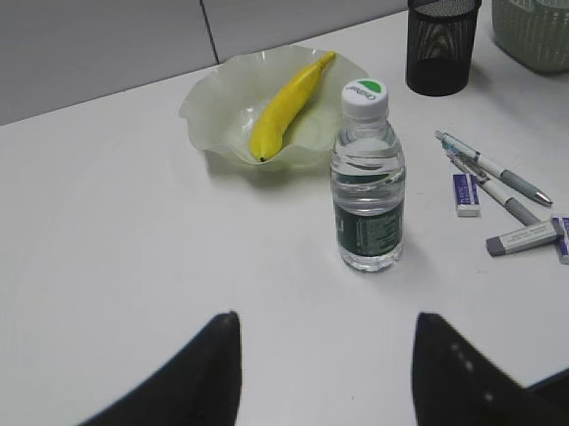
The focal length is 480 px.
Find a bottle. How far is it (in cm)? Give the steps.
Location: (368, 176)
Endpoints: (331, 173), (404, 176)
Size in the image = sqrt((404 - 331)^2 + (176 - 173)^2) = 73 px
True size: about 5.5 cm
Depth = focal length * true size / size in the image = 480 * 5.5 / 73 = 36.2 cm
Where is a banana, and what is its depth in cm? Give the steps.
Location: (287, 103)
Endpoints: (276, 94), (300, 108)
Size in the image = sqrt((300 - 276)^2 + (108 - 94)^2) = 28 px
True size: about 3.2 cm
Depth = focal length * true size / size in the image = 480 * 3.2 / 28 = 54.9 cm
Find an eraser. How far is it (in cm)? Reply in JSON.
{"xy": [466, 195], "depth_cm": 46.9}
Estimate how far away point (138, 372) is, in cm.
38.6
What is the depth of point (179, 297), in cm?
43.1
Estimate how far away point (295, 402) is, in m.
0.358
